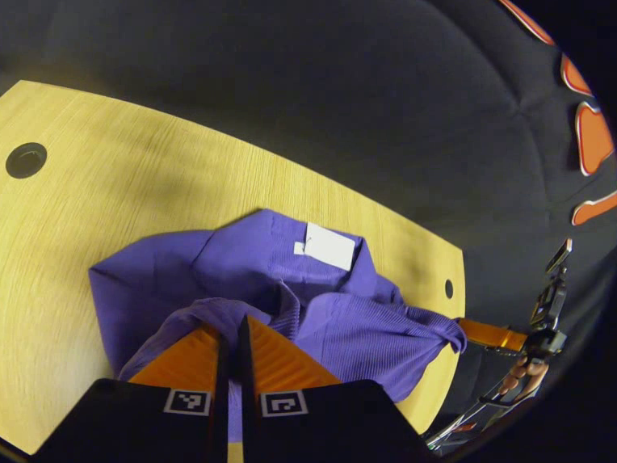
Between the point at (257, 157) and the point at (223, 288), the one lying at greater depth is the point at (257, 157).
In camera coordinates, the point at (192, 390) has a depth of 65mm.
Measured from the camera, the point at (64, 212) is 189mm away.
